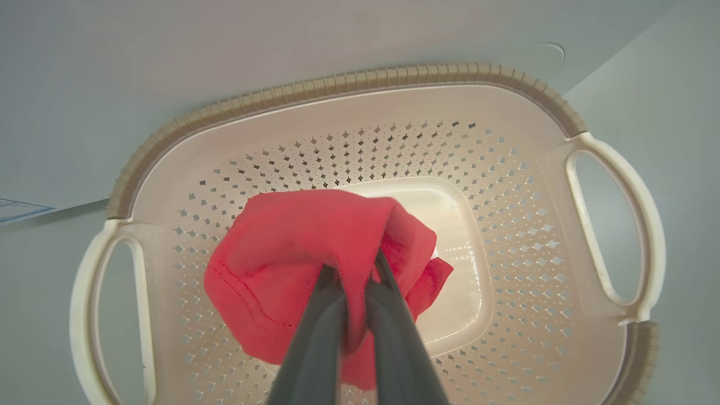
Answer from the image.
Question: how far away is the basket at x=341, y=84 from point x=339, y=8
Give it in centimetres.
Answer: 4.5 centimetres

